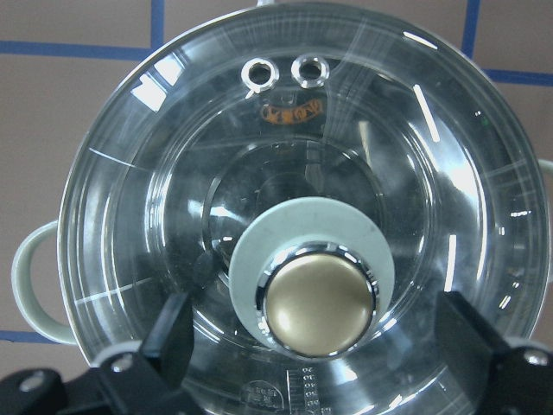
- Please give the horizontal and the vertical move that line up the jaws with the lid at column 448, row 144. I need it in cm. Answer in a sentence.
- The lateral and vertical move bringing the gripper in line with the lid at column 448, row 144 is 7.2 centimeters right and 5.9 centimeters up.
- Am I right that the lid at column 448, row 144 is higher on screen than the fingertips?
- Yes.
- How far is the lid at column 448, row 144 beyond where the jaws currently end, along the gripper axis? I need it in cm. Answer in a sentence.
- Counting only the direction the gripper points, the lid at column 448, row 144 is ahead of the jaw tips by 6.4 centimeters.
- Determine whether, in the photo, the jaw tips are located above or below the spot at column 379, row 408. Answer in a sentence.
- In the photo, the jaw tips are above the spot at column 379, row 408.
